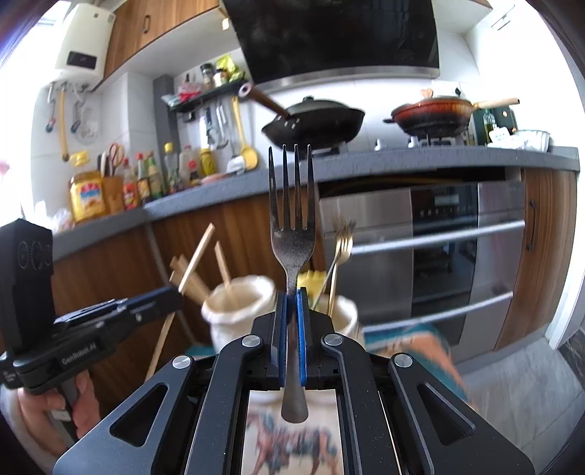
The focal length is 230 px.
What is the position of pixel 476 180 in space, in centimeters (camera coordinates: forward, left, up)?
(41.7, -46.7, 15.5)

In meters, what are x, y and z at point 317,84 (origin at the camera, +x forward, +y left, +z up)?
(0.856, -0.114, 0.724)

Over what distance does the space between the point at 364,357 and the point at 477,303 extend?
2.008ft

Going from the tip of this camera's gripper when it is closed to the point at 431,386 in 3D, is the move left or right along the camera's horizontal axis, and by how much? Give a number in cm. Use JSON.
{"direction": "right", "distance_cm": 4.3}

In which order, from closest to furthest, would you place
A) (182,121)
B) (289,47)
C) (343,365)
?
(343,365), (289,47), (182,121)

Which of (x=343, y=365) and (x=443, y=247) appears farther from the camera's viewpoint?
(x=443, y=247)

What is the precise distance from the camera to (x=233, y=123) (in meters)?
0.94

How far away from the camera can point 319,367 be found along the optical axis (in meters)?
0.07

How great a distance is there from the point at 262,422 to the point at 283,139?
697 millimetres

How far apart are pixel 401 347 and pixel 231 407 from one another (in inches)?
12.49

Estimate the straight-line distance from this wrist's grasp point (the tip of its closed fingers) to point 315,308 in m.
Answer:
0.13

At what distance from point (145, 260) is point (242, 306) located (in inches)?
17.24

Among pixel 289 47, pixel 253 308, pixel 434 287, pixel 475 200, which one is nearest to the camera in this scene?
pixel 253 308

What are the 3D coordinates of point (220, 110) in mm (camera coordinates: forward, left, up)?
(901, 344, 620)

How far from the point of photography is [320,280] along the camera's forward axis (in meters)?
0.26

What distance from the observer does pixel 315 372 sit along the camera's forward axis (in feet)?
0.23

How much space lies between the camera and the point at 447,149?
0.36 metres

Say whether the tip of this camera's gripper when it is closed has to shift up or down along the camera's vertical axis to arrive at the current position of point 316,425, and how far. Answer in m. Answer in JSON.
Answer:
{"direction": "down", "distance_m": 0.179}

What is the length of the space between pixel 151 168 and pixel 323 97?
2.740 feet

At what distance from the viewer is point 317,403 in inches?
8.98

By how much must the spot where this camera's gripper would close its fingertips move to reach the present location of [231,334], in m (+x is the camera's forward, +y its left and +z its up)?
(0.078, 0.062, -0.058)

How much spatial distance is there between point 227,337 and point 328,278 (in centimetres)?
13.1

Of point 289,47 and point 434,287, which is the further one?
point 289,47

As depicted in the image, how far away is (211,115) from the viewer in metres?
0.92

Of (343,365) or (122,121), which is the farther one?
(122,121)

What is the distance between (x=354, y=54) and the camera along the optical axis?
27.27 inches

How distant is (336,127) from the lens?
1.992ft
